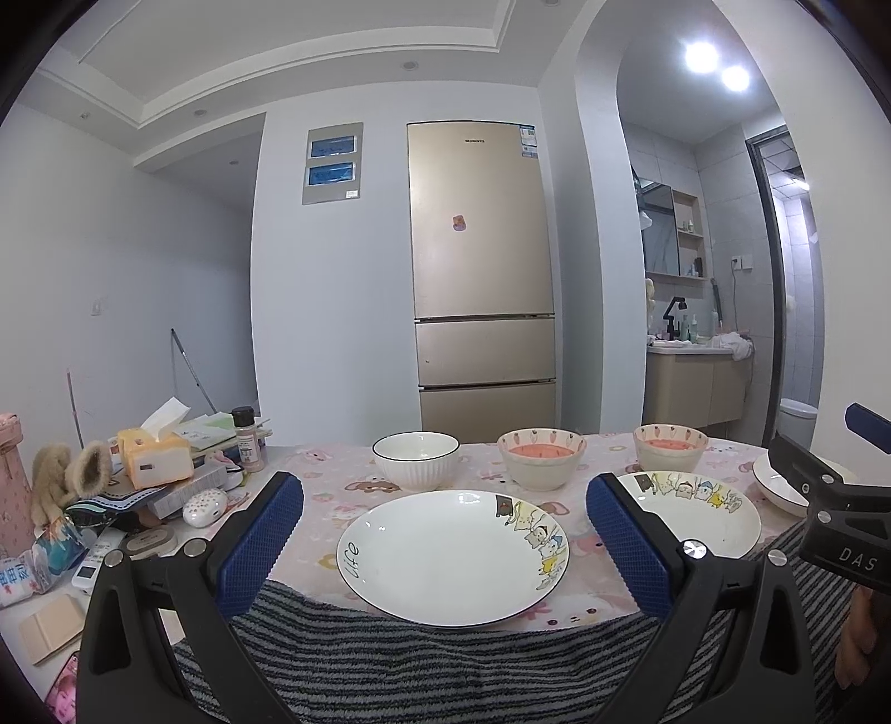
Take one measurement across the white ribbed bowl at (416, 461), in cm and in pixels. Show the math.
Real size ≈ 10.4 cm
Edge pixels: (376, 461), (457, 461)
Size in the image = 457 − 376 = 81 px
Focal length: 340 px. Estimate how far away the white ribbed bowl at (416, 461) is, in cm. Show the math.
Distance = focal length × real size ÷ size in the image = 340 × 10.4 ÷ 81 = 43.7 cm
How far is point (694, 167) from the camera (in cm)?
162.5
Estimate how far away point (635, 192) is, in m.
1.238
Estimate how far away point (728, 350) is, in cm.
136.1
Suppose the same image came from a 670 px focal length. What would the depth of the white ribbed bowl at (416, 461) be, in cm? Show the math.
Distance = focal length × real size ÷ size in the image = 670 × 10.4 ÷ 81 = 86.0 cm
